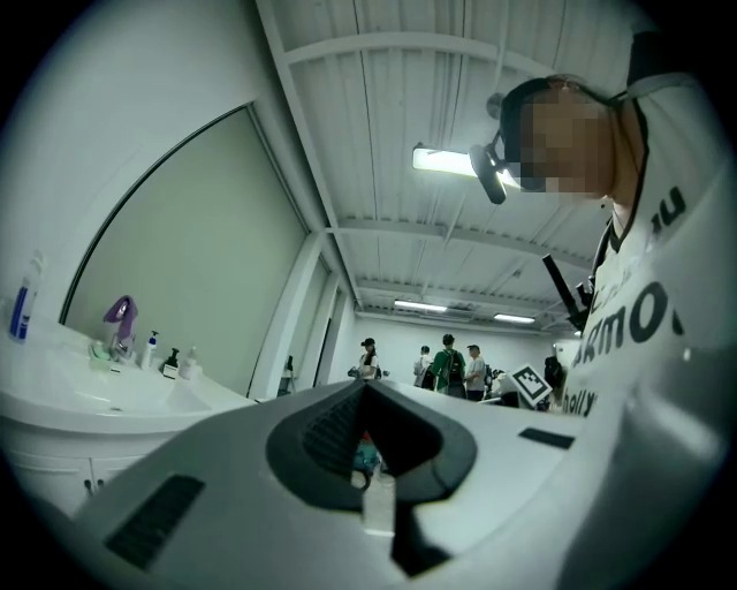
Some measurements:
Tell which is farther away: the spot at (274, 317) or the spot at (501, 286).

The spot at (501, 286)

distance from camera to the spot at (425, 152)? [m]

1.07 m

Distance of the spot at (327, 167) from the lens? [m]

1.60 m

